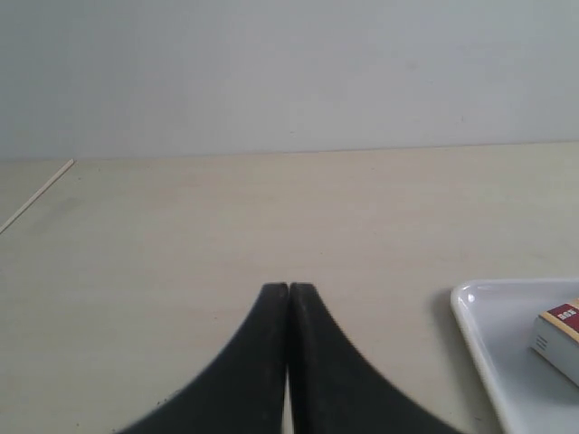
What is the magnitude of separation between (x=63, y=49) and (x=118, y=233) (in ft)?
0.889

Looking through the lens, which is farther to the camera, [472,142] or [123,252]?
[472,142]

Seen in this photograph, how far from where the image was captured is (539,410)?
11.47 inches

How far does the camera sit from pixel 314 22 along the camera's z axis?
0.563 metres

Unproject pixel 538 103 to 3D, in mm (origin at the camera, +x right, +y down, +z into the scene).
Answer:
(343, -128, 615)

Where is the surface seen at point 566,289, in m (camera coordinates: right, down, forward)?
(0.237, 0.079, 0.382)

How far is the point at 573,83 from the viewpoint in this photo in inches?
23.58

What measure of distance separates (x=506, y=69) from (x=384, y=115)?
163mm

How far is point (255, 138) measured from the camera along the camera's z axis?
0.659 metres

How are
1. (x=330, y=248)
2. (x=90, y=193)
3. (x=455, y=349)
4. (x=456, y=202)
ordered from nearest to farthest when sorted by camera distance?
1. (x=455, y=349)
2. (x=330, y=248)
3. (x=456, y=202)
4. (x=90, y=193)

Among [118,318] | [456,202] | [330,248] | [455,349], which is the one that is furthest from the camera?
[456,202]

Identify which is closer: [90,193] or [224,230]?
[224,230]

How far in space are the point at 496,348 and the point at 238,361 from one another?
31.8cm

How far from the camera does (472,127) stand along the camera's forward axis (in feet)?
2.095

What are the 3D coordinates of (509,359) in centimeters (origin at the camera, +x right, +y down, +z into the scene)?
(16.2, 11.8, 32.8)

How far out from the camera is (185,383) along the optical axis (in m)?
0.328

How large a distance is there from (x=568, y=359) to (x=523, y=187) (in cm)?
28.7

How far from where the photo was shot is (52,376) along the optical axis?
1.118 ft

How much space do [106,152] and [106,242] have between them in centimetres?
23.3

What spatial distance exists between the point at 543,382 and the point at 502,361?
27mm

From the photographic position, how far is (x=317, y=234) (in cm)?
48.3

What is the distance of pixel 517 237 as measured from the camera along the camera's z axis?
45.9 cm

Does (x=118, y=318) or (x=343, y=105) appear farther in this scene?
(x=343, y=105)
